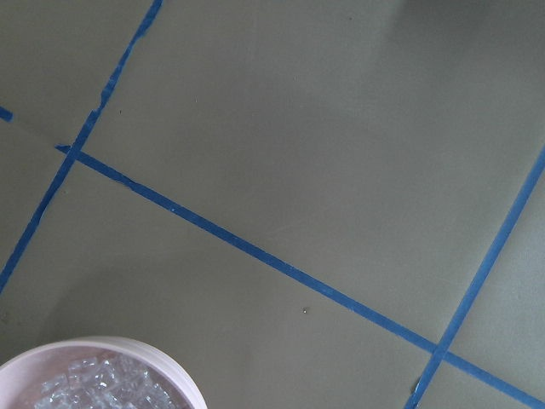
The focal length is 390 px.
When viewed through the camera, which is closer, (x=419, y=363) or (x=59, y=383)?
(x=59, y=383)

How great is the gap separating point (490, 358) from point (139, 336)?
0.334 m

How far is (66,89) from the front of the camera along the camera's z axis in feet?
1.270

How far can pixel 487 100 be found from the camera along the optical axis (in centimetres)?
37.7

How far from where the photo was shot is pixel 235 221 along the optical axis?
379mm

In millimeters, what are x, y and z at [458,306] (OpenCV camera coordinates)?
(175, 97, 372)

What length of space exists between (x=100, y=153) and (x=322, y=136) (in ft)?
0.711

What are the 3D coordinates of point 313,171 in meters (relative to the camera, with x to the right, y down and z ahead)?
(0.039, -0.030, 0.379)

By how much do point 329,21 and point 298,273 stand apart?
24.5cm

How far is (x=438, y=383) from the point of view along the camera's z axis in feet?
1.215

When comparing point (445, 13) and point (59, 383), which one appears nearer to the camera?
point (59, 383)

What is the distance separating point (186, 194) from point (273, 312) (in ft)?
0.462

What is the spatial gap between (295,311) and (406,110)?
0.220m

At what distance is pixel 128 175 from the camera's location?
1.256 ft

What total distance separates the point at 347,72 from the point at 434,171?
0.127 m

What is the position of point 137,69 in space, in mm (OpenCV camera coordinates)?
(-133, -131, 386)

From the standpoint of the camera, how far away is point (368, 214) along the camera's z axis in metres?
0.376

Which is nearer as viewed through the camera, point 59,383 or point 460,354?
point 59,383

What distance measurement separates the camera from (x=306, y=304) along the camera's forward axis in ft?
1.231

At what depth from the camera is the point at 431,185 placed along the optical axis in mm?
376

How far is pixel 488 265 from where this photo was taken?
0.373m
